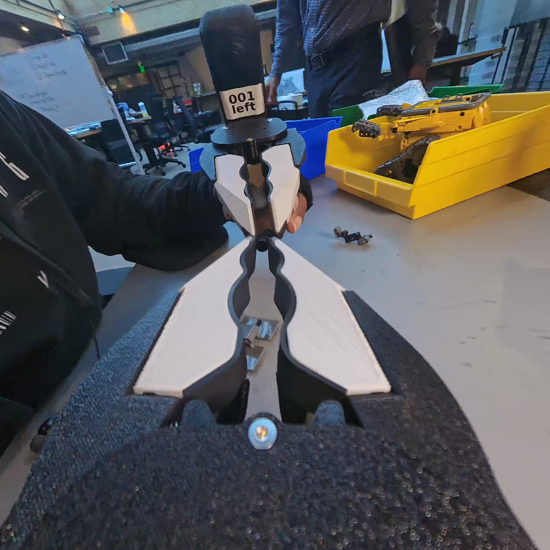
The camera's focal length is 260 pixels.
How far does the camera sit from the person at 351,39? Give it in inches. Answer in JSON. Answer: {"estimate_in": 33.6}
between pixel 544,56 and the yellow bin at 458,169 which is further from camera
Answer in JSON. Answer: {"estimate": "pixel 544,56"}
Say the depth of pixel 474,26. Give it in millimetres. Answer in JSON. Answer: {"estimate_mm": 4208}
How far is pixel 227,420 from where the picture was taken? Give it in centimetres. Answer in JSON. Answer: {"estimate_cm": 18.9}
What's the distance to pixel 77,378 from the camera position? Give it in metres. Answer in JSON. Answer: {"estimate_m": 0.240}
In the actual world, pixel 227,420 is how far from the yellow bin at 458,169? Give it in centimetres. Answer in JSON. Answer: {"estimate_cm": 39.0}
